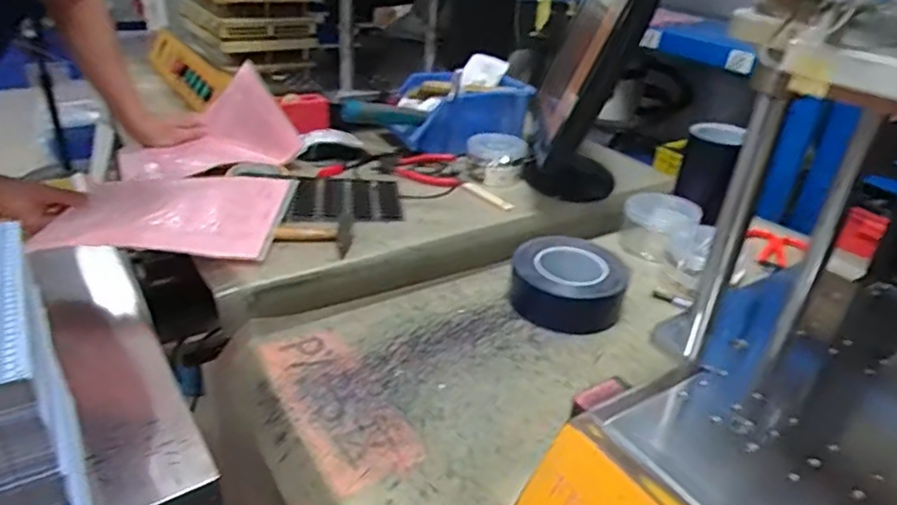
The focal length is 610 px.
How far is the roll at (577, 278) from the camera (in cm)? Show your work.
Opposite edges: (510, 284), (628, 284)
Actual size ≈ 14.0 cm
Size in pixels = 628 - 510 = 118 px
Distance = focal length * actual size / size in pixels = 610 * 14.0 / 118 = 72.4 cm
